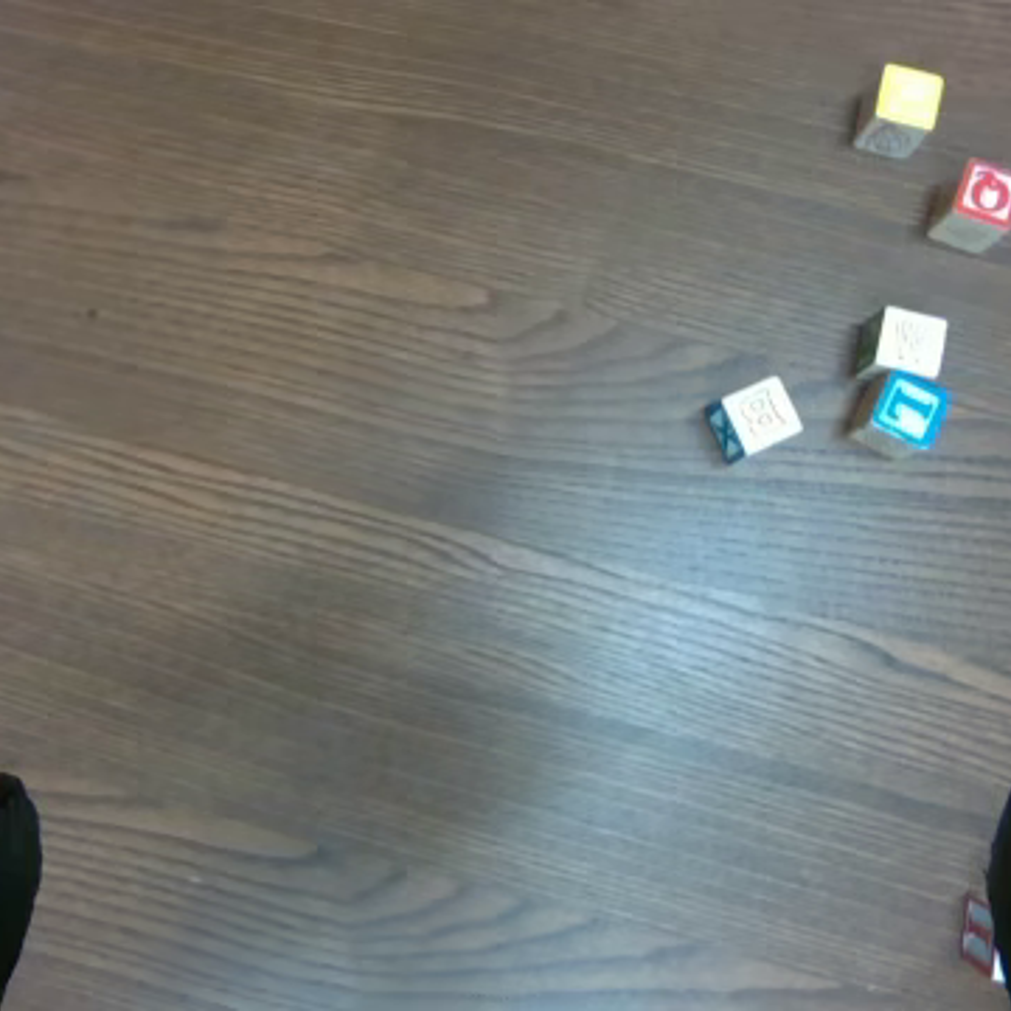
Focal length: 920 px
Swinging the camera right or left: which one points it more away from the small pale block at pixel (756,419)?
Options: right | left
left
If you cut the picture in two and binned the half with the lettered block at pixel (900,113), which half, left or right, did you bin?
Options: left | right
right
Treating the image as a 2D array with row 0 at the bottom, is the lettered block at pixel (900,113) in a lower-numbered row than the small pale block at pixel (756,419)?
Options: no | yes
no
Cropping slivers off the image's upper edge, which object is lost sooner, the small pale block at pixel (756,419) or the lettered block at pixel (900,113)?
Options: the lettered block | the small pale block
the lettered block
